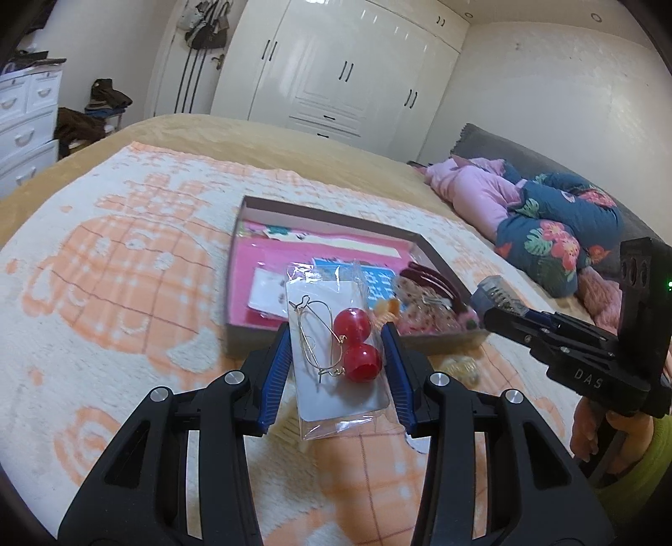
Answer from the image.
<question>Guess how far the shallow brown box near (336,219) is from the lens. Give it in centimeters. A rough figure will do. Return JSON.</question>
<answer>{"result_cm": 39}</answer>
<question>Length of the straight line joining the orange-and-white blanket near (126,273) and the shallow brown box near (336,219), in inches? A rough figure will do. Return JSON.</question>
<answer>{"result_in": 12}</answer>
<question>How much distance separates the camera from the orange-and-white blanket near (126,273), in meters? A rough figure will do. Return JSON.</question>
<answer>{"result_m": 0.19}</answer>
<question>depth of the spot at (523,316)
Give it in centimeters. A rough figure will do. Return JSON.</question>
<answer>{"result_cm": 15}</answer>
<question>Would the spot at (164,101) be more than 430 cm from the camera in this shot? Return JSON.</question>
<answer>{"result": false}</answer>
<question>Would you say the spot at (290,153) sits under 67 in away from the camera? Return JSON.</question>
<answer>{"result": true}</answer>
